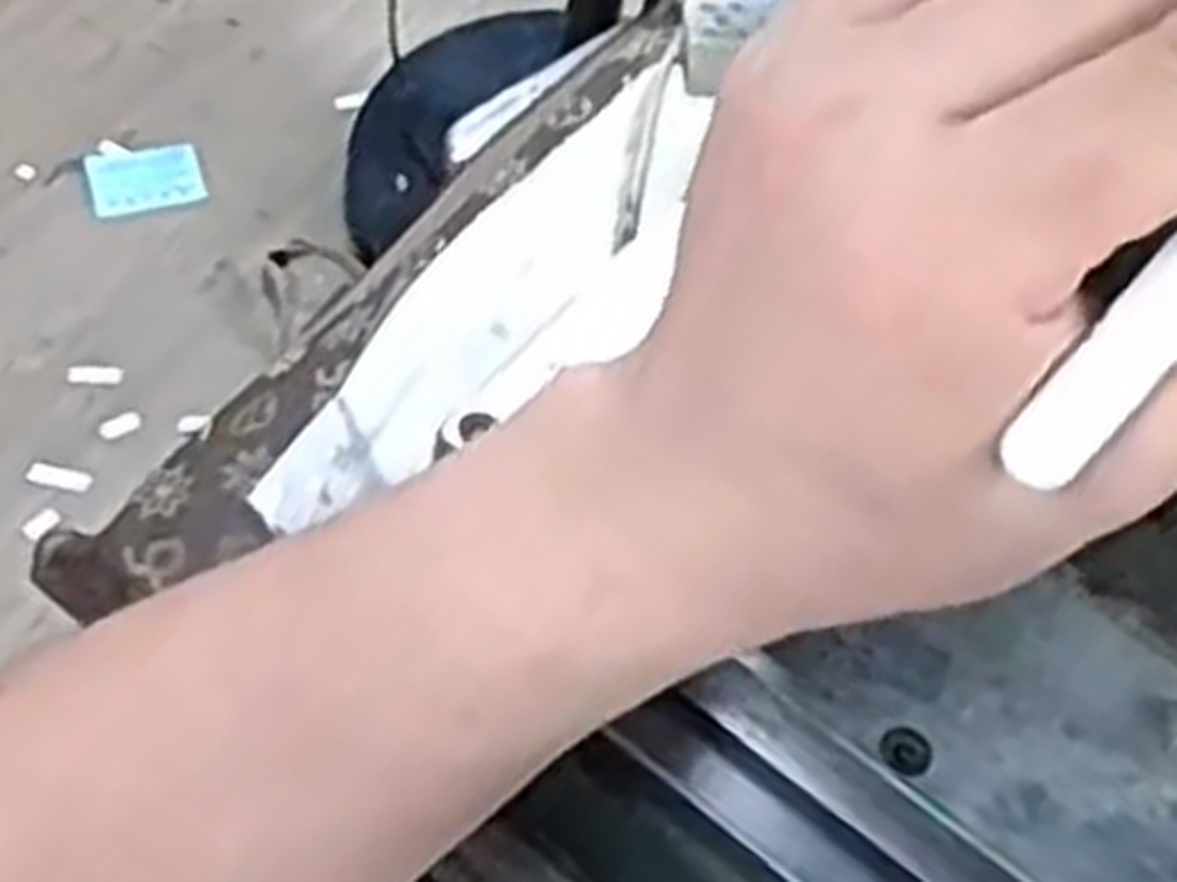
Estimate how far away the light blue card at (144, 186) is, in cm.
164.3
